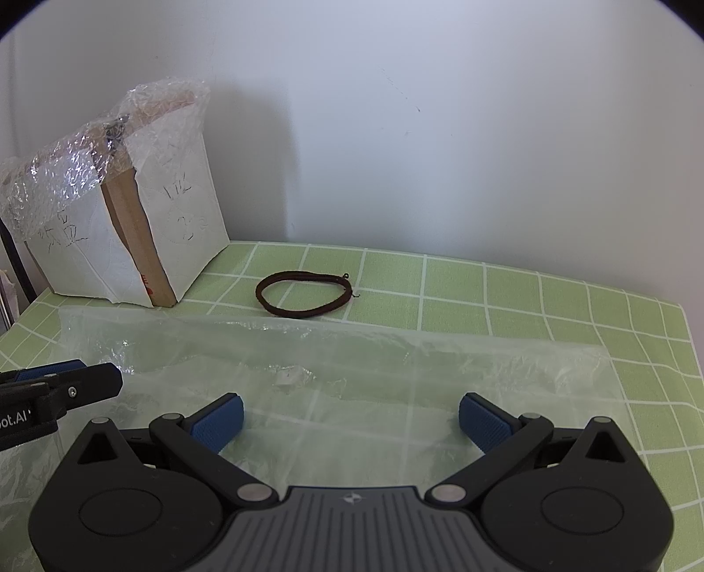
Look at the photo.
Distance from the spot at [408, 111] to the green checked mat at [506, 290]? Report lengths in centimetres.
=> 19.9
Can you tell me whether the spot at [498, 116] or the green checked mat at [506, 290] is closer to the camera?
=> spot at [498, 116]
Where along the depth axis is the spot at [269, 167], counting from the camera? Report lengths in centimetres.
=> 32.6
Check which of the spot at [408, 111] and the spot at [518, 479] is farther from the camera.
=> spot at [408, 111]
is the spot at [601, 252] further away than 67 centimeters from cam
Write 1 for yes and 0 for no.
=> 0
depth from camera for the spot at [245, 188]
Report lengths in centimetres.
=> 34.6
Compute the norm of the vector from the spot at [601, 252] to the spot at [245, 188]. Report lengths in centimetres.
=> 41.7
